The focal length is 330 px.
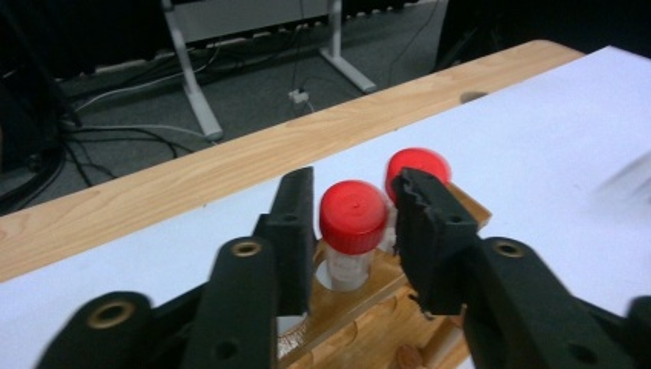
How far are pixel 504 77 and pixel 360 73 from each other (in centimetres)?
122.5

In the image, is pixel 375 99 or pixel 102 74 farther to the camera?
pixel 102 74

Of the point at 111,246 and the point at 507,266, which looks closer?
the point at 507,266

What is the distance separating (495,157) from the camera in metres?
0.315

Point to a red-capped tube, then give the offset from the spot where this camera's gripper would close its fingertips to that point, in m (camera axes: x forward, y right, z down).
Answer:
[353, 220], offset (-0.030, -0.003, 0.001)

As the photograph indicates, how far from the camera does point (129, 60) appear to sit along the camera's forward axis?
1746 mm

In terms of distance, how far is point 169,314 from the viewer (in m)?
0.061

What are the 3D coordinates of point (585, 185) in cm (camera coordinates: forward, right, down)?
(28.9, 22.7, 0.0)

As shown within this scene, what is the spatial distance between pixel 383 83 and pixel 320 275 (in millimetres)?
1605

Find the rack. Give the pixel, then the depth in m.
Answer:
[369,323], 0.190 m

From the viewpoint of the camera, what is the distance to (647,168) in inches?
11.97

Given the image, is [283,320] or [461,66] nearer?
[283,320]

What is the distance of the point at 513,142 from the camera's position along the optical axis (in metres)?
0.331

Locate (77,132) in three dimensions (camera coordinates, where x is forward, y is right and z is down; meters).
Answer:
(1.375, -1.032, -0.216)

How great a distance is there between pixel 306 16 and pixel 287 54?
0.295 meters

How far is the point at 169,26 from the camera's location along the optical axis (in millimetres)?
1304

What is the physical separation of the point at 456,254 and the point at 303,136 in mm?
311

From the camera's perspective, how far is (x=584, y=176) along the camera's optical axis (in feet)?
0.974

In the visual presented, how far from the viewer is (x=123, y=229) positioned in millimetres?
280
